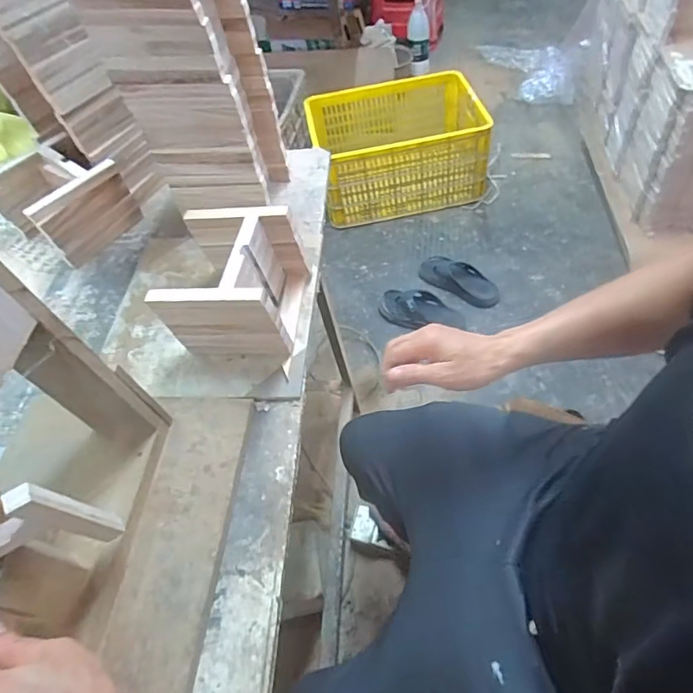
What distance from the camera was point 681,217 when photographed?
1.320 metres

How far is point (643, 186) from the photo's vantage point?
1313 millimetres

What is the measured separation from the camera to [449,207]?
1.746 m

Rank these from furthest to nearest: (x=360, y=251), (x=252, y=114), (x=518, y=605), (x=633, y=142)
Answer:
(x=360, y=251) → (x=633, y=142) → (x=252, y=114) → (x=518, y=605)

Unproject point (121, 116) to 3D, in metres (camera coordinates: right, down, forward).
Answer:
(-0.370, -0.383, 0.815)

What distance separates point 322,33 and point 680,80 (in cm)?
146.5

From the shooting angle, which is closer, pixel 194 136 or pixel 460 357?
pixel 460 357

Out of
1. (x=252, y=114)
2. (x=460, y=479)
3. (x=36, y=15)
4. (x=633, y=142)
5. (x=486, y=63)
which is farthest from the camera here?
(x=486, y=63)

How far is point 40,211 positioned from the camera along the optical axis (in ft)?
2.475

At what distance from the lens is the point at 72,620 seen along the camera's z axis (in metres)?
0.505

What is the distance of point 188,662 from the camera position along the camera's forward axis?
49.5cm

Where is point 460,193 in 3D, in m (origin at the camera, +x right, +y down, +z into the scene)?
(0.429, -0.574, 1.745)

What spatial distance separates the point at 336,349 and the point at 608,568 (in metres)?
0.916

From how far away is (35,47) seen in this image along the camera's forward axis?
26.94 inches

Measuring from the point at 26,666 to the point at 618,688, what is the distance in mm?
371

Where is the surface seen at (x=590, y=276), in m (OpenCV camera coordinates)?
(0.791, -0.228, 1.498)

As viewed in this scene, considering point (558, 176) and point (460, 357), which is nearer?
point (460, 357)

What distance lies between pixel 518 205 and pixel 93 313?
1.447m

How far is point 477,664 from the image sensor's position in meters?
0.503

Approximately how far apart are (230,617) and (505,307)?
1.201 m

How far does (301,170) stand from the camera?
91.7 cm

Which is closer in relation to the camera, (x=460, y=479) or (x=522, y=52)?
(x=460, y=479)

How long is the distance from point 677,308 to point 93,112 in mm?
868
